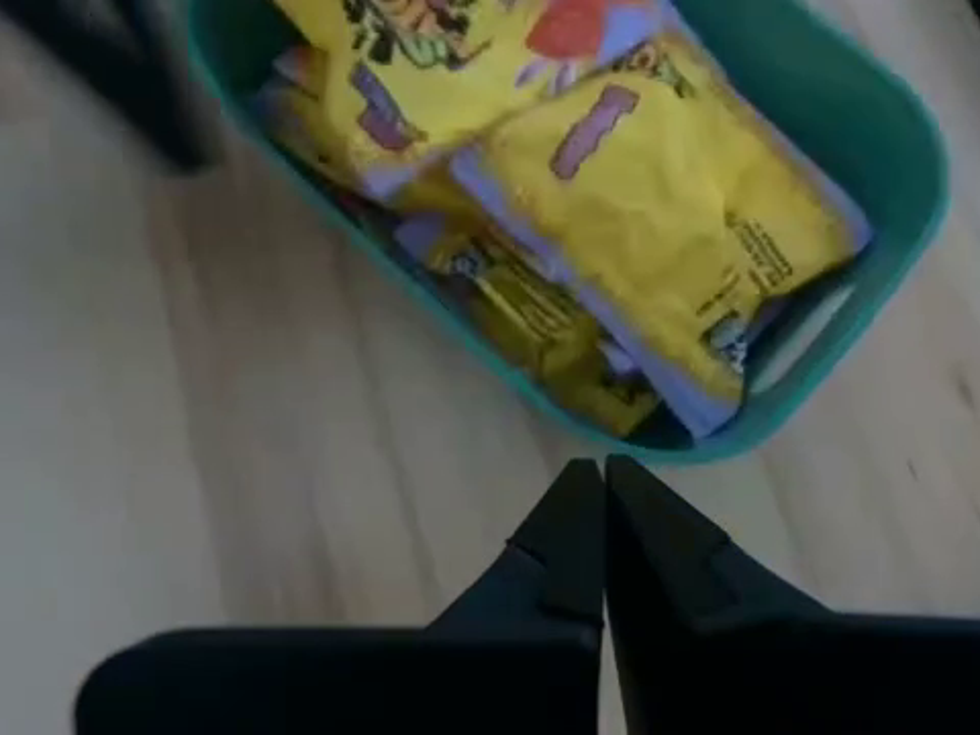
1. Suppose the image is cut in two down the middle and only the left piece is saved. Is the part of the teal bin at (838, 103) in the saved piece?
no
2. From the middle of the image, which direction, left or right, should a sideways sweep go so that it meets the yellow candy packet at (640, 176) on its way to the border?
right
